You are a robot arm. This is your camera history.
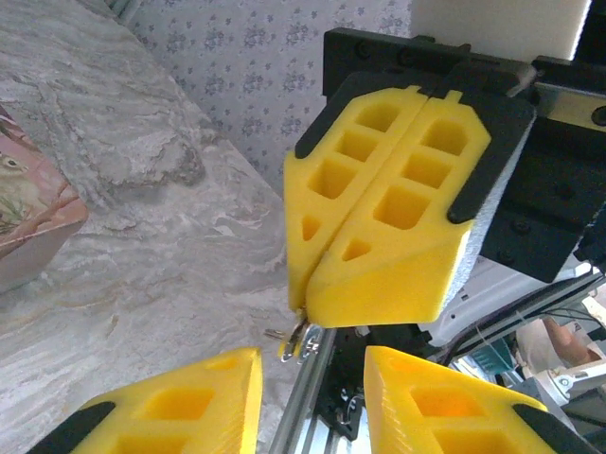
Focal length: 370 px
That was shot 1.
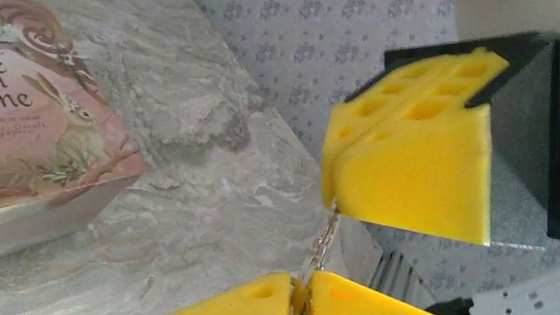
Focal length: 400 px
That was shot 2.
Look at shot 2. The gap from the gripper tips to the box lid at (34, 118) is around 25 cm.
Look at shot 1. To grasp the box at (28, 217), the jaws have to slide left.
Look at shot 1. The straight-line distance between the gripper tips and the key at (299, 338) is 1 cm.
